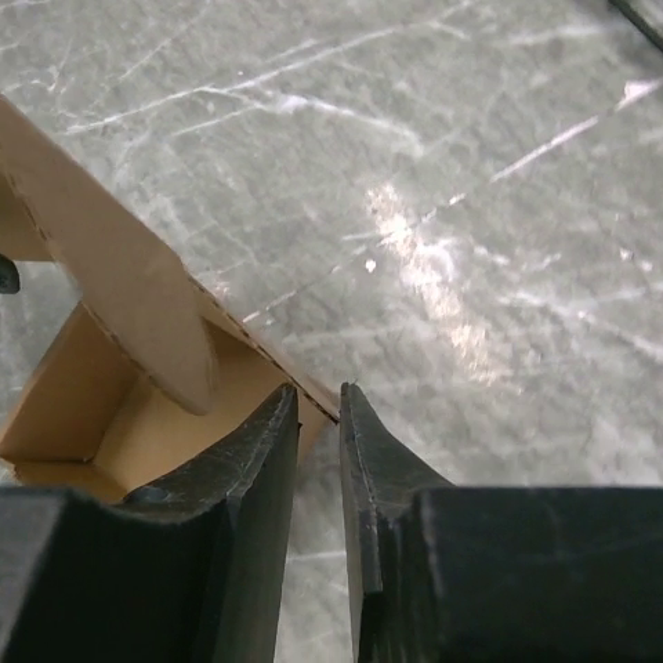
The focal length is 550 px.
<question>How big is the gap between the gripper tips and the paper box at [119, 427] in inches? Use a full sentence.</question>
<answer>The gap from the gripper tips to the paper box is around 7.0 in.</answer>
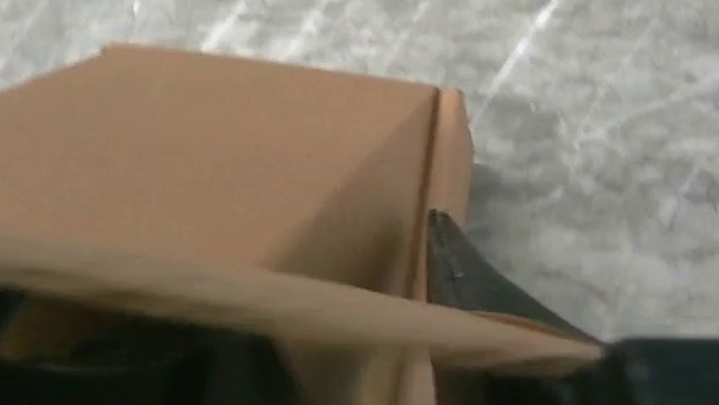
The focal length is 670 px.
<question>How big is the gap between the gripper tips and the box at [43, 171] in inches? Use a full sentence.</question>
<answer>The gap from the gripper tips to the box at [43, 171] is around 2.6 in.</answer>
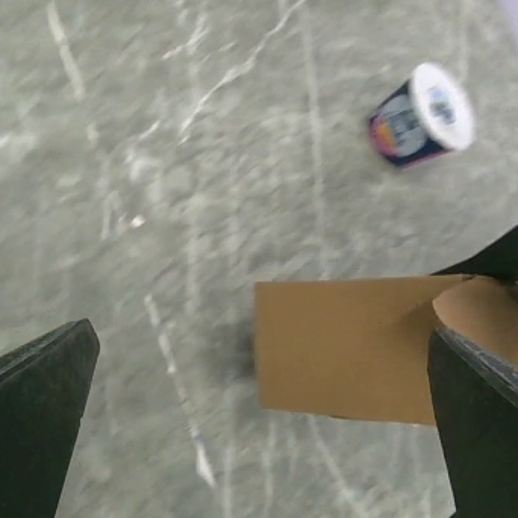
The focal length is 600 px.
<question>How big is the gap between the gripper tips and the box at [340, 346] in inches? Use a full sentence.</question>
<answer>The gap from the gripper tips to the box is around 4.0 in.</answer>
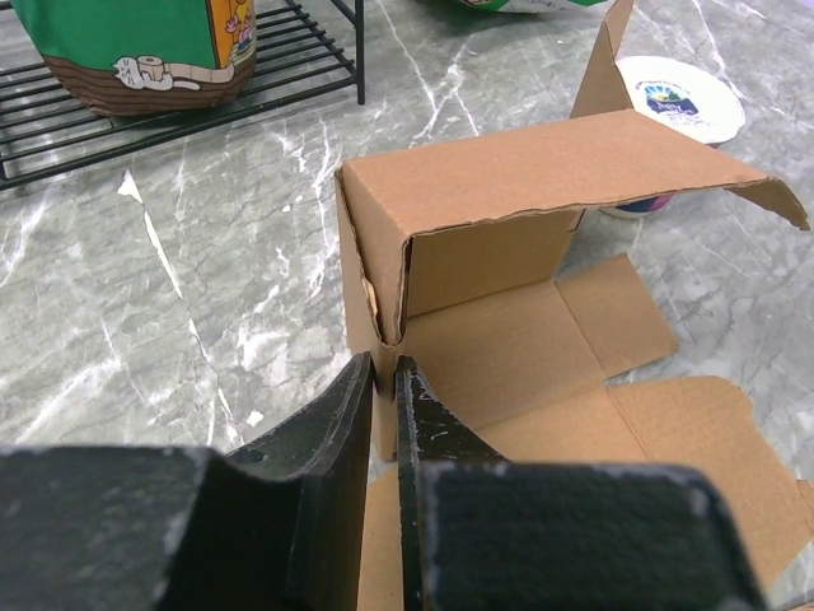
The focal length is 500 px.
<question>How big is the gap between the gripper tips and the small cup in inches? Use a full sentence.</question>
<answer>The gap from the gripper tips to the small cup is around 8.8 in.</answer>
